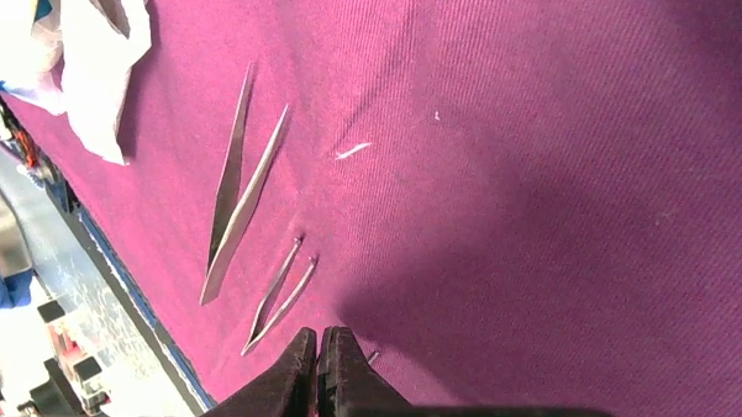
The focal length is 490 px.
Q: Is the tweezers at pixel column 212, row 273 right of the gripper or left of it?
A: Left
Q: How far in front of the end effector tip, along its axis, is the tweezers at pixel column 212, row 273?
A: 5.5 cm
